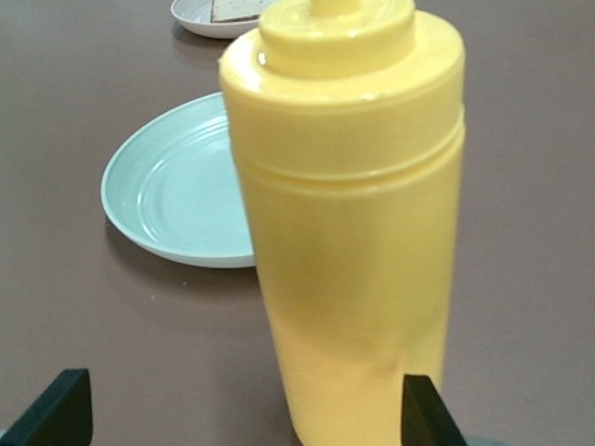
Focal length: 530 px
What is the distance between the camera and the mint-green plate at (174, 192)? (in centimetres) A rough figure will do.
37

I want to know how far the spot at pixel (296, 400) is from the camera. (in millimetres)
197

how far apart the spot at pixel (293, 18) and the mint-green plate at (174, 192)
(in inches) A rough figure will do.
10

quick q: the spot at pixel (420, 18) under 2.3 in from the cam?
no

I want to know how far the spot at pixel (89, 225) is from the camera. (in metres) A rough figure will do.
0.36

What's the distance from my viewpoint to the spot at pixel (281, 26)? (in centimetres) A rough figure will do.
12

